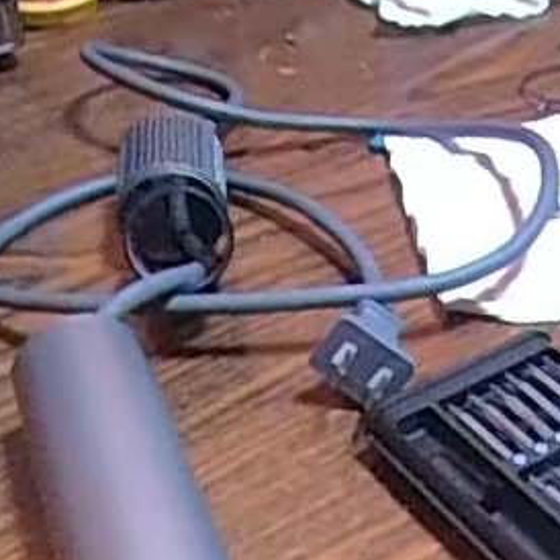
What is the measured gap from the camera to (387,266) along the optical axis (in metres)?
0.427

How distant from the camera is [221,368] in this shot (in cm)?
37.9

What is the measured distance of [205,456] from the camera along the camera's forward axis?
13.66 inches

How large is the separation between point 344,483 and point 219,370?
66 millimetres

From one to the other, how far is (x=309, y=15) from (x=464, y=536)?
357 millimetres

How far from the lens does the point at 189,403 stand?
1.208ft

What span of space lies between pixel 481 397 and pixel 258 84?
9.99 inches

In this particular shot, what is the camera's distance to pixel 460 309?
0.391 metres

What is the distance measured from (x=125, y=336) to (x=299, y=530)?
74mm

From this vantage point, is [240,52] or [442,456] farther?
[240,52]

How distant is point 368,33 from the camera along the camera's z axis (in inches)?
22.53

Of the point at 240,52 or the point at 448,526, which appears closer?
the point at 448,526

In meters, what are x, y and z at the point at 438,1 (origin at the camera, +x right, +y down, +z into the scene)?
(0.076, -0.133, 0.577)

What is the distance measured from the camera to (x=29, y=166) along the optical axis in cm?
49.9

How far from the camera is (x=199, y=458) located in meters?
0.347

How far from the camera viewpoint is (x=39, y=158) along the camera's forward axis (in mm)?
504

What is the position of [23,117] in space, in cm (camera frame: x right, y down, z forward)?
(-11.0, -7.0, 52.7)

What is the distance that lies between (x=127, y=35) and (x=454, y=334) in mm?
272

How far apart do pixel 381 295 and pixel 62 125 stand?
20.7 cm

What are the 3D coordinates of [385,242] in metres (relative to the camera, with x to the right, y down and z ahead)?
(0.038, -0.014, 0.433)
